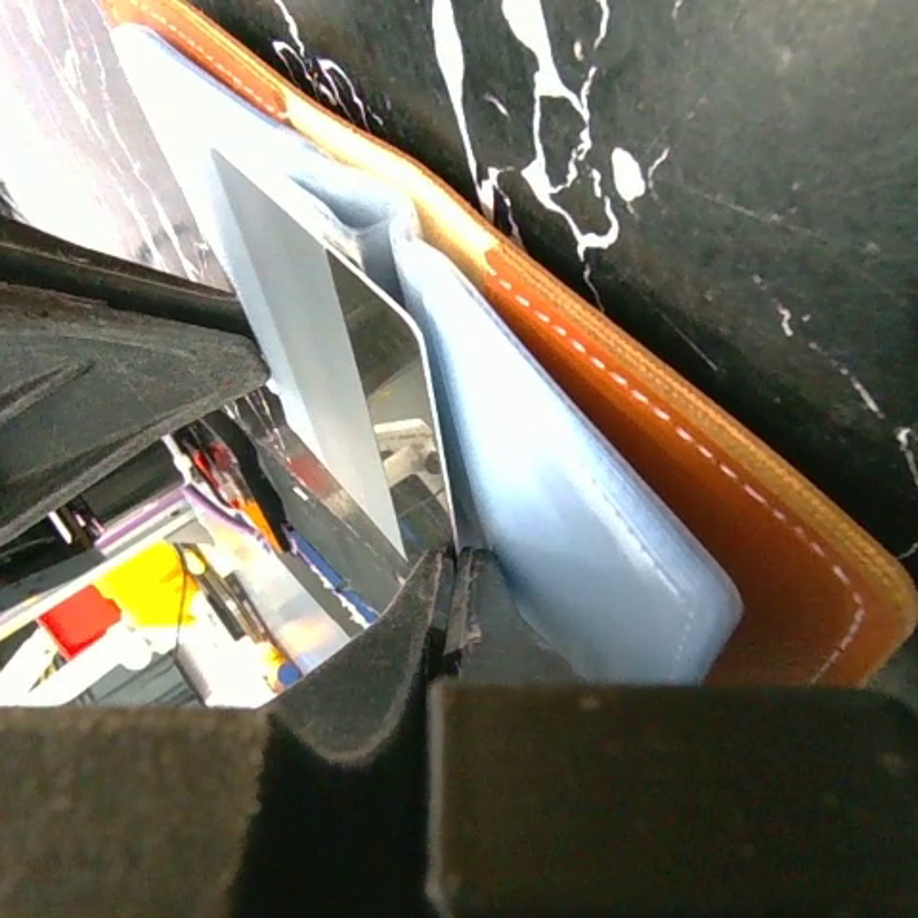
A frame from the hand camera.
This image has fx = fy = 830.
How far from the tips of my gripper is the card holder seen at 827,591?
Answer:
Around 8.3 cm
